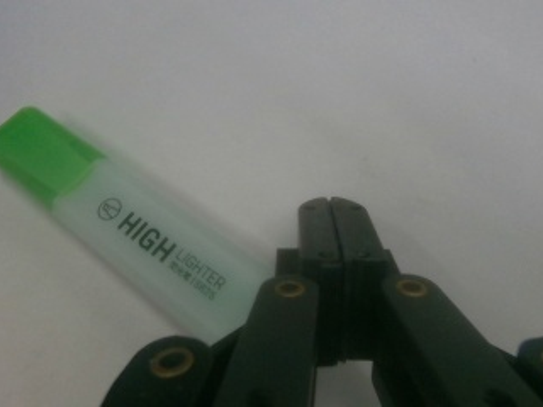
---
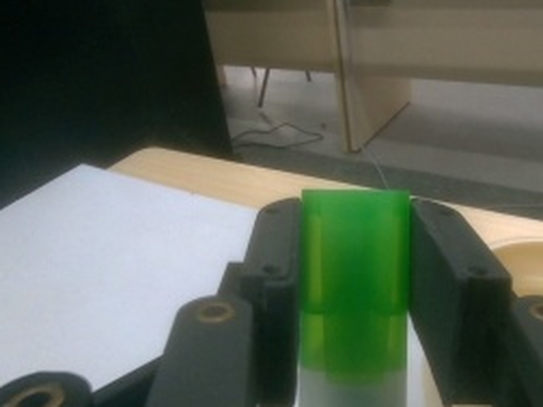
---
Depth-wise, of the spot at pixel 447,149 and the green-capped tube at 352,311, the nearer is the green-capped tube at 352,311.
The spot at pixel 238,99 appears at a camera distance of 247.6 cm.
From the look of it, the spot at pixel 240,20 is 180.3 cm from the camera.
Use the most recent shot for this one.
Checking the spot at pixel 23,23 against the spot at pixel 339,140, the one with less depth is the spot at pixel 23,23.
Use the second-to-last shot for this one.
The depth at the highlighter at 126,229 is 12.1 cm.
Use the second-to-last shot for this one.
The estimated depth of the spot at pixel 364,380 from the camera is 9.5 cm.
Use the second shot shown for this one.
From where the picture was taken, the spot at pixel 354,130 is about 178.1 cm away.
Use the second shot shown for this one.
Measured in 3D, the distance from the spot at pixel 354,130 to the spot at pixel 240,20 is 60.5 cm.
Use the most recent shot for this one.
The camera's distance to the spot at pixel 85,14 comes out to 125.8 cm.
